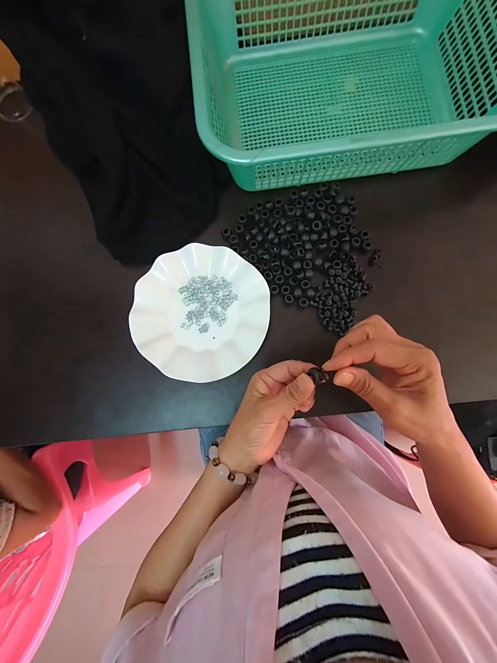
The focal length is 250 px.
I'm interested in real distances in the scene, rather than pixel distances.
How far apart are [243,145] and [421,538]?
0.503m

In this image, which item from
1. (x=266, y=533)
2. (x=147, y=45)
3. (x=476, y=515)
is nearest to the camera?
(x=266, y=533)

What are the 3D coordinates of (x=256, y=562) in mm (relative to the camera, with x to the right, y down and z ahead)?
(6, 161, 171)

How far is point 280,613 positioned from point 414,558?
96 millimetres

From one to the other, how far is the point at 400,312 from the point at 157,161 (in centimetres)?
38.8

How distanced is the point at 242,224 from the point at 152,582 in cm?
44.9

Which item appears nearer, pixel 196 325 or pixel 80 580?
pixel 196 325

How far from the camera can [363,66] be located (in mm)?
381

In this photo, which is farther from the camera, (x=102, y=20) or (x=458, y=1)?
(x=458, y=1)

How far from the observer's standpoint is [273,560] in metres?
0.169

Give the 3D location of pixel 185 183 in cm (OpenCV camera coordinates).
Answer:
(-8.8, -21.0, 34.9)

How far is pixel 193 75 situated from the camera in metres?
0.289

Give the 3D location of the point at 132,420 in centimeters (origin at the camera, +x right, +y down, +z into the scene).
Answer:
(-16.3, 12.6, 34.7)

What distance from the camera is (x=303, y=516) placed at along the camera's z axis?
7.66 inches

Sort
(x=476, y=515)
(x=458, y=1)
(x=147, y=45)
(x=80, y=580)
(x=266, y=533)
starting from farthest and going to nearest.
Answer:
(x=80, y=580) > (x=458, y=1) > (x=147, y=45) > (x=476, y=515) > (x=266, y=533)

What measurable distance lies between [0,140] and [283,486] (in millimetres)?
672

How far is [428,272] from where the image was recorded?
13.74 inches

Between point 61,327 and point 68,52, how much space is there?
1.023 ft

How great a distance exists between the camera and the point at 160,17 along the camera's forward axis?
285 mm

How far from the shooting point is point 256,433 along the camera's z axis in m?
0.240

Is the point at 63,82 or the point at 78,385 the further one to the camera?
the point at 78,385

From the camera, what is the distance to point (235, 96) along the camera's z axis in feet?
1.266

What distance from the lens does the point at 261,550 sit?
6.98 inches
